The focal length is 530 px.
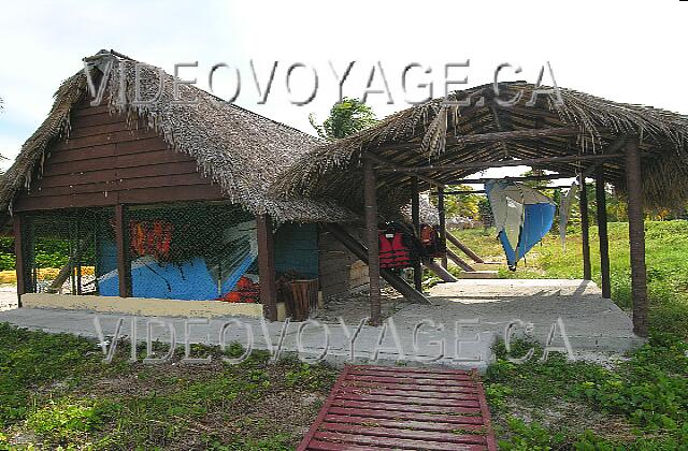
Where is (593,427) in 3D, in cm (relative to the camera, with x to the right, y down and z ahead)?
(180, 146, 383)

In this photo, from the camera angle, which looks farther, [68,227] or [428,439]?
[68,227]

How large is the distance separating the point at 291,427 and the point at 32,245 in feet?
26.7

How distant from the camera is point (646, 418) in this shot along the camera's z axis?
383 cm

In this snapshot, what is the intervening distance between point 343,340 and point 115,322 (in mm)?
3925

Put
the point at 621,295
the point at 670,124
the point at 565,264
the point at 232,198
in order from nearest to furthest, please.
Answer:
the point at 670,124 → the point at 232,198 → the point at 621,295 → the point at 565,264

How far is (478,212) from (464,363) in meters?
28.2

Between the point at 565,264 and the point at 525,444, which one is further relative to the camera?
the point at 565,264

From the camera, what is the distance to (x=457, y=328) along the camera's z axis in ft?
21.3

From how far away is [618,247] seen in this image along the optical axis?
1772cm

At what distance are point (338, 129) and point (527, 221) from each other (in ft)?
46.1

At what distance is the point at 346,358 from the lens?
5492 mm

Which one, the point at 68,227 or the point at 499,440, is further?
the point at 68,227

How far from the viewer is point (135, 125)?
8.23 meters

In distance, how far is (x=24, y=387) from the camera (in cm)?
524

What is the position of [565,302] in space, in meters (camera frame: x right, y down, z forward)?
(3.43, 1.19, 8.23)

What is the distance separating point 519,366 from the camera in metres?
5.28

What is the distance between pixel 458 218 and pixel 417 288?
77.2 feet

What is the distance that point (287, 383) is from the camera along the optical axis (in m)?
5.00

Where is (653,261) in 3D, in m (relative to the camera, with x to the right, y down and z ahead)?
(7.56, 0.88, 13.05)

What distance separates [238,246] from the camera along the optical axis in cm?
880

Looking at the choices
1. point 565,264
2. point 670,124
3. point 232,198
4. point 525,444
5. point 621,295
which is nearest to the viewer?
point 525,444

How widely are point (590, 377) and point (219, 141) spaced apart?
5.53 metres
